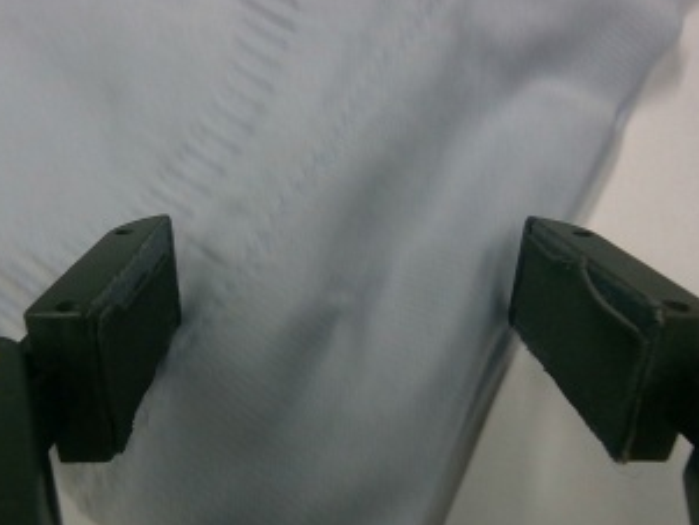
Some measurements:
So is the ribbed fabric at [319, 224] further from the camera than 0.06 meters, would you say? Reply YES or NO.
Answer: YES
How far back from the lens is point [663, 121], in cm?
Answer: Maybe 13.8 centimeters.
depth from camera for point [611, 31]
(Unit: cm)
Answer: The depth is 13.9 centimeters.
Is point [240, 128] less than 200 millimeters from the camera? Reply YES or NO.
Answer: YES
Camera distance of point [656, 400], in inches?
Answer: It's 3.1 inches away.
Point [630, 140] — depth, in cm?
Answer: About 13.0 centimeters from the camera.
